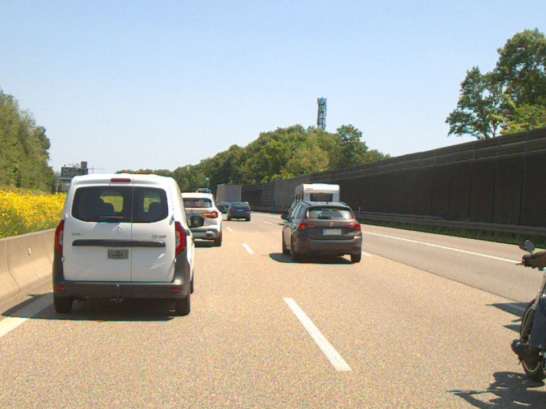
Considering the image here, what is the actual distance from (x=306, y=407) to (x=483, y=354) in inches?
126

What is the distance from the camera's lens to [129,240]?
34.9ft

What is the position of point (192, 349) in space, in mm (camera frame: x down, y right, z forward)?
(1431, -839, 9368)

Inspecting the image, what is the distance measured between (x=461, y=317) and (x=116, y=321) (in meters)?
4.68

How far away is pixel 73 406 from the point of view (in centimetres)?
669

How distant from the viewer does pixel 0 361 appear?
8442mm

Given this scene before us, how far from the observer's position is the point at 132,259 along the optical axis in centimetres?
1062

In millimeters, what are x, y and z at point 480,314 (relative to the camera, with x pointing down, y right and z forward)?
(1483, 2920, 13022)

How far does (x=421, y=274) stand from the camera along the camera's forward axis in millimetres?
19919

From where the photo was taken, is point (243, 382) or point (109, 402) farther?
point (243, 382)

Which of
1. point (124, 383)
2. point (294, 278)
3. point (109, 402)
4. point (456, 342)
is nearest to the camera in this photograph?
point (109, 402)

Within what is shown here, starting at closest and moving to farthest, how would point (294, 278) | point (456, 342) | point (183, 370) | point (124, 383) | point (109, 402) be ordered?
1. point (109, 402)
2. point (124, 383)
3. point (183, 370)
4. point (456, 342)
5. point (294, 278)

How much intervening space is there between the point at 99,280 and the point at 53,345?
1.29 m

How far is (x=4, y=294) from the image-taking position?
1299 cm

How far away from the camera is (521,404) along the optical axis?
7137mm

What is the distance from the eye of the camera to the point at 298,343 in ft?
32.7

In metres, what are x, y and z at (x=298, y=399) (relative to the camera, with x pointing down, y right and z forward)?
(1.45, 0.20, 7.10)

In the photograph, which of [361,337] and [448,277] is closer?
[361,337]

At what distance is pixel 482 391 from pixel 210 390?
2.26m

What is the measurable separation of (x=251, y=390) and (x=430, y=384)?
1635mm

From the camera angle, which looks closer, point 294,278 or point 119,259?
point 119,259

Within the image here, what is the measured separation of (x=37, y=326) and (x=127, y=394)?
3906mm

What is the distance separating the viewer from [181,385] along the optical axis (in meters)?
7.58
